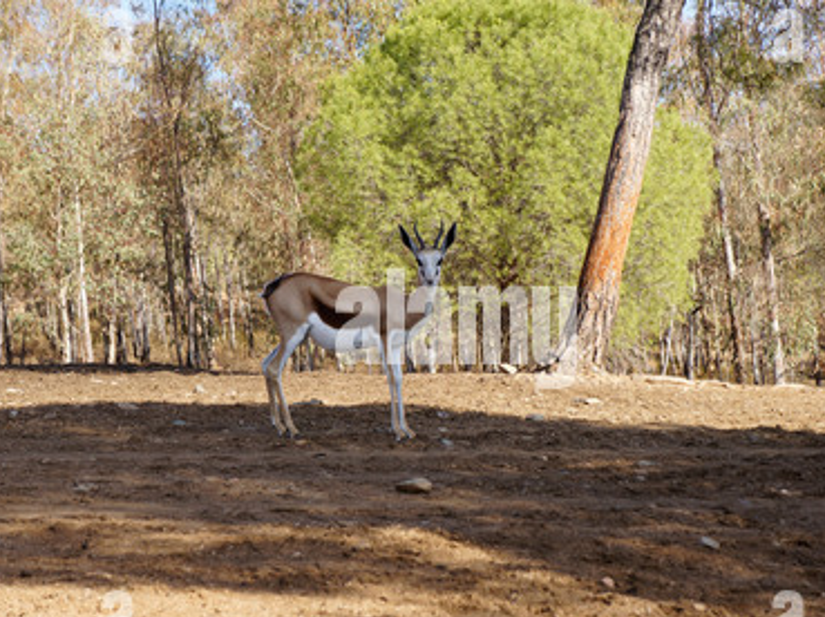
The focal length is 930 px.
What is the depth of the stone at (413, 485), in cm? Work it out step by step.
Opposite edges: (394, 485), (433, 485)
Actual size ≈ 31.7 cm
Apparent size = 433 − 394 = 39 px
Depth = focal length × actual size / apparent size = 930 × 31.7 / 39 = 755.9 cm
